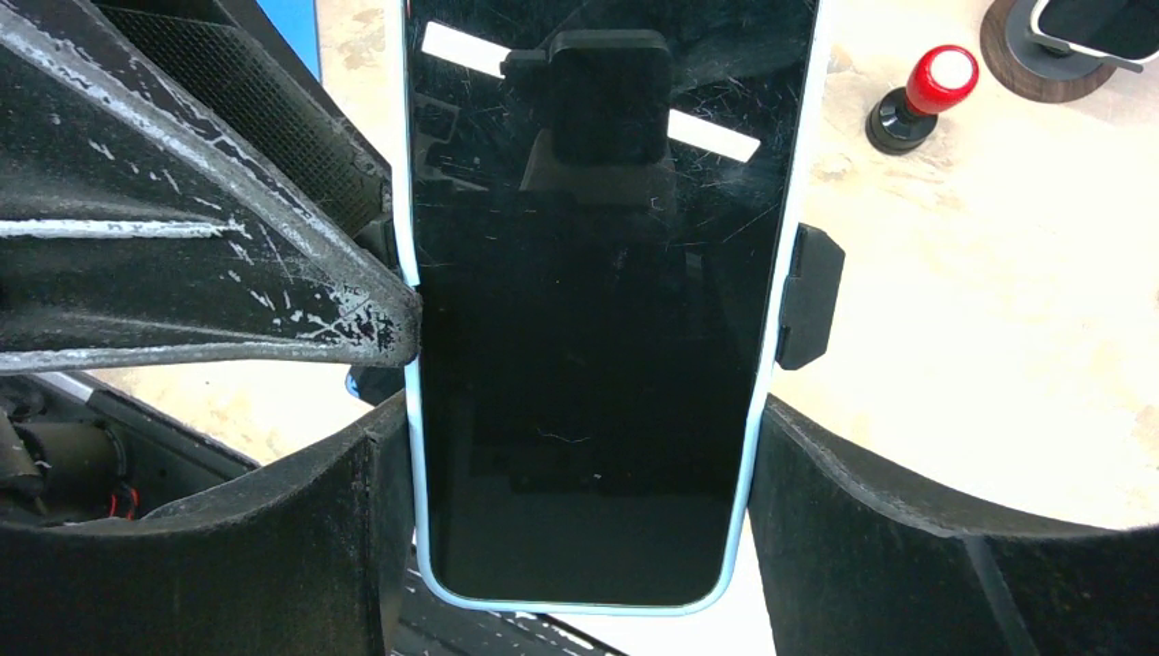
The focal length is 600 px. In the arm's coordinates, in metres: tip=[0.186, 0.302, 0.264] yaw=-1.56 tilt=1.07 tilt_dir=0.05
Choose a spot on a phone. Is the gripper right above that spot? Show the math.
Phone: at (610, 119)
Spot straight below the gripper: (584, 398)
Gap right in the picture ≈ 0.009 m
Gap up in the picture ≈ 0.045 m
Picture right, in the arm's axes = (cos(yaw), sin(yaw)) = (cos(-1.56), sin(-1.56)) = (0.011, -1.000)
Picture up, in the arm's axes = (-sin(yaw), cos(yaw)) = (1.000, 0.011)
Move = gap right · picture right + gap up · picture up = 0.009 · (0.011, -1.000) + 0.045 · (1.000, 0.011) = (0.045, -0.009) m
New position = tip + move = (0.186, 0.302) + (0.045, -0.009) = (0.231, 0.293) m
Length of the move = √(0.045² + (-0.009)²) = 0.046 m
Lined up (within 0.02 m)? 0.046 ≥ 0.02, so no
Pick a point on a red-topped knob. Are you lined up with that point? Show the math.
Red-topped knob: at (943, 78)
Spot straight below the gripper: (584, 398)
Gap right in the picture ≈ 0.193 m
Gap up in the picture ≈ 0.196 m
Picture right, in the arm's axes = (cos(yaw), sin(yaw)) = (cos(-1.56), sin(-1.56)) = (0.011, -1.000)
Picture up, in the arm's axes = (-sin(yaw), cos(yaw)) = (1.000, 0.011)
Move = gap right · picture right + gap up · picture up = 0.193 · (0.011, -1.000) + 0.196 · (1.000, 0.011) = (0.198, -0.191) m
New position = tip + move = (0.186, 0.302) + (0.198, -0.191) = (0.384, 0.111) m
Length of the move = √(0.198² + (-0.191)²) = 0.275 m
Lined up (within 0.02 m)? 0.275 ≥ 0.02, so no
